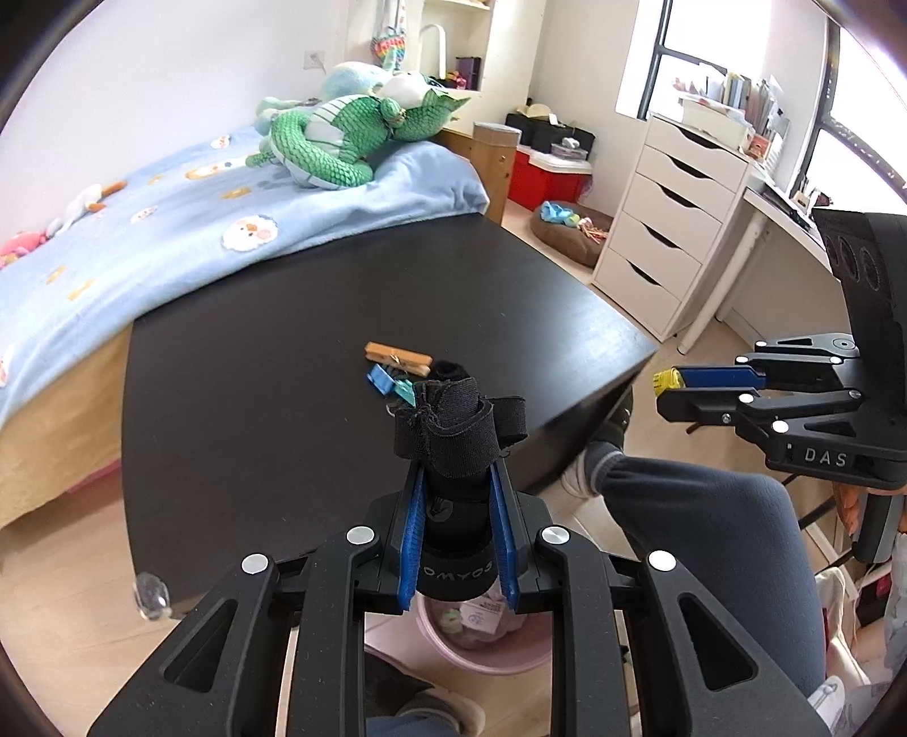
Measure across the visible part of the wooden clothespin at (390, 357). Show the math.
Real span ≈ 6.3 cm
Edge pixels: (365, 351), (430, 367)
Apparent span = √((430 - 365)² + (367 - 351)²) = 67 px
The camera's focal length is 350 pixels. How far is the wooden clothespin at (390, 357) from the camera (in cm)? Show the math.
Depth = focal length × real span / apparent span = 350 × 6.3 / 67 = 32.9 cm
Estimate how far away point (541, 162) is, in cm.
135.2
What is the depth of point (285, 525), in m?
0.21
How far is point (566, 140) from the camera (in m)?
1.30
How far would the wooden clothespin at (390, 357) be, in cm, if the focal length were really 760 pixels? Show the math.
Depth = focal length × real span / apparent span = 760 × 6.3 / 67 = 71.5 cm
